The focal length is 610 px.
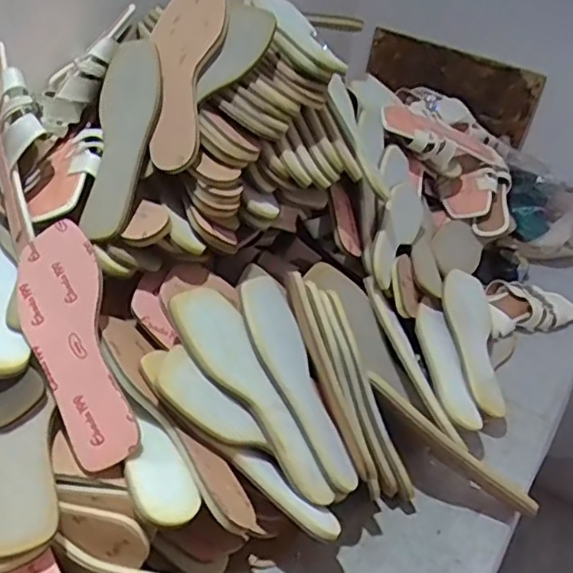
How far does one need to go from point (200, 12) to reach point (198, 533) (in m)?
0.538

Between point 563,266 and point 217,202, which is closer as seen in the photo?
point 217,202

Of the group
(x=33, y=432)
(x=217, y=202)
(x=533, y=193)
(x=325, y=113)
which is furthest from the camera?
(x=533, y=193)

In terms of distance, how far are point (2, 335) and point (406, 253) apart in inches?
20.11

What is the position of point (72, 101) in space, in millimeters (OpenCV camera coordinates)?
(-234, -203, 671)

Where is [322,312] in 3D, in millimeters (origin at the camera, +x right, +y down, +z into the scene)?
(38, 27, 640)

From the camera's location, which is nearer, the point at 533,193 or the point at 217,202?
the point at 217,202

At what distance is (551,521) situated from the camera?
1503 millimetres

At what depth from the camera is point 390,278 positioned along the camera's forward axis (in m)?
0.767

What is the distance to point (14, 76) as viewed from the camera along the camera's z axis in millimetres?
613

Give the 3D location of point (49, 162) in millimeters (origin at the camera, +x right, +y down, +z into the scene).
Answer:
(-259, -136, 670)

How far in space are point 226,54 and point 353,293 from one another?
1.000 feet

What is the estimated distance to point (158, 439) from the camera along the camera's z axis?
0.537 metres

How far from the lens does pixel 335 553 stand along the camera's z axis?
0.624 m

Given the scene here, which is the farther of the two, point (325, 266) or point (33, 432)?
point (325, 266)

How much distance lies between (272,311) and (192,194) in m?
0.150

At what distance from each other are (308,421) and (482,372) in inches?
11.48

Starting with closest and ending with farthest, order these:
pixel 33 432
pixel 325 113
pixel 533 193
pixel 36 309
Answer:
pixel 33 432
pixel 36 309
pixel 325 113
pixel 533 193

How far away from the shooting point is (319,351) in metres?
0.632

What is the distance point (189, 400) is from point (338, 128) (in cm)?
36.3

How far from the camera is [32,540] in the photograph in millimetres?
454

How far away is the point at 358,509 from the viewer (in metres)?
0.667

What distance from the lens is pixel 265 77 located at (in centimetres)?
66.3
